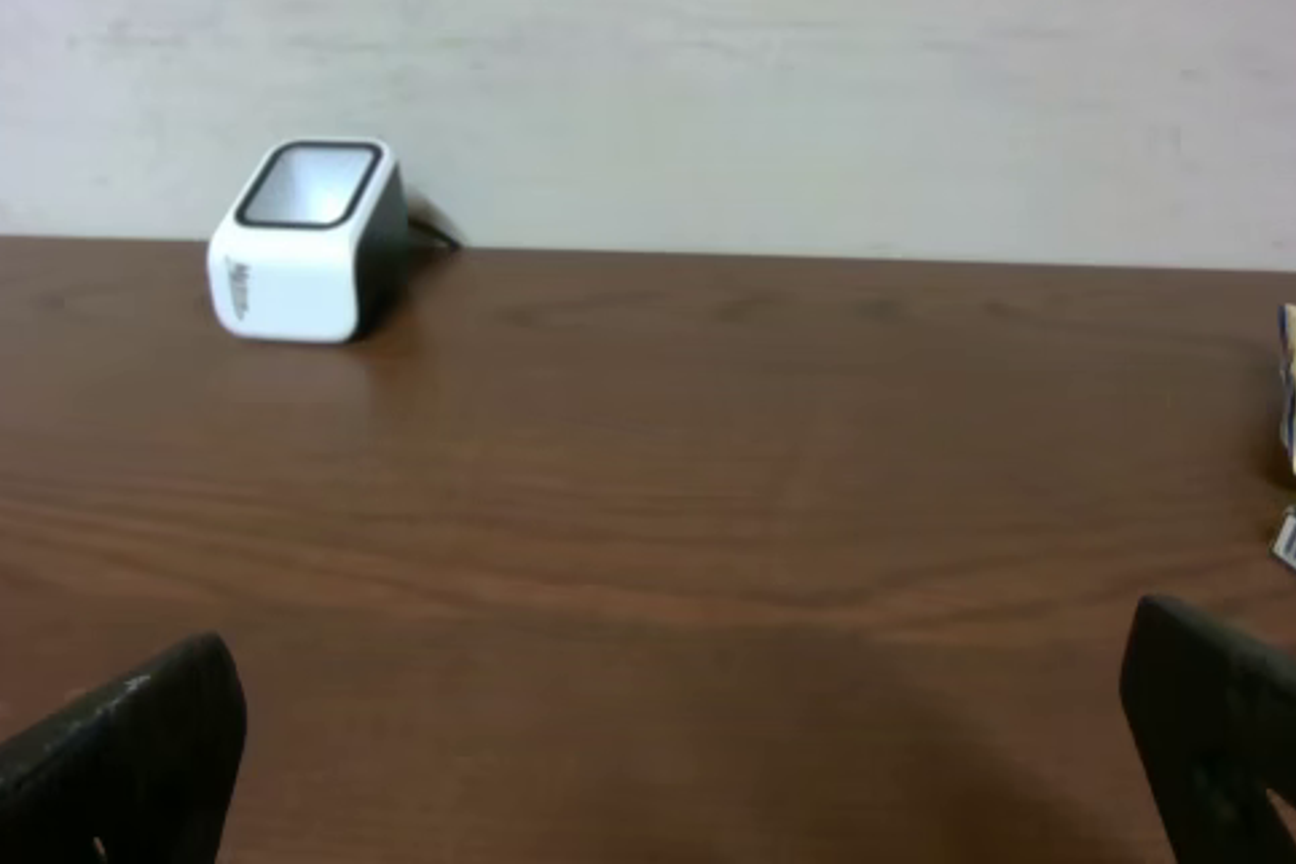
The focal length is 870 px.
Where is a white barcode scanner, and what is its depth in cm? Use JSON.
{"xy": [309, 237], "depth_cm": 48.4}
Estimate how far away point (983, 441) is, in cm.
42.4
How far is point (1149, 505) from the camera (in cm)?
38.2
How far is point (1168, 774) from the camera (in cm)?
8.6
